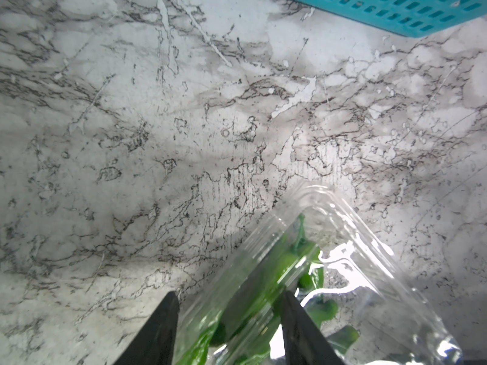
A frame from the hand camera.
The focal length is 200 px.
> With columns numbered from the right edge, is the column shift that would bring the container near (x=321, y=248) to the centre negative or positive?
Options: negative | positive
positive
> Facing the lens head-on, would the container near (x=321, y=248) be off to your right or left?
Options: right | left
left
